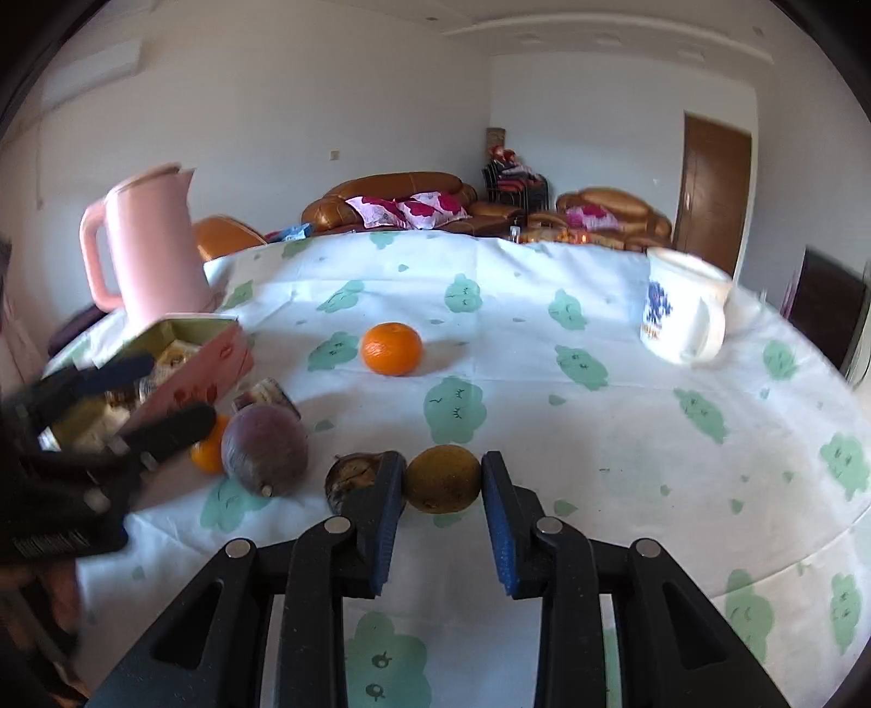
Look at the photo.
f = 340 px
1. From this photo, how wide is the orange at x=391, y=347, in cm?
Around 4.9cm across.
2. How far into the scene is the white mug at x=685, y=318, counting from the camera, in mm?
Approximately 246mm.
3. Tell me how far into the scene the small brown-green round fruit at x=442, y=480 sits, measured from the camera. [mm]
Estimated at 109mm.
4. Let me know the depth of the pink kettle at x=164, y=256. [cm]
I'd say 29.6cm.
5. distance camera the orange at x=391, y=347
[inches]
Roughly 9.7in.
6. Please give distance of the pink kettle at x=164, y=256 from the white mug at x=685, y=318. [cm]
About 58.6cm, straight-line.
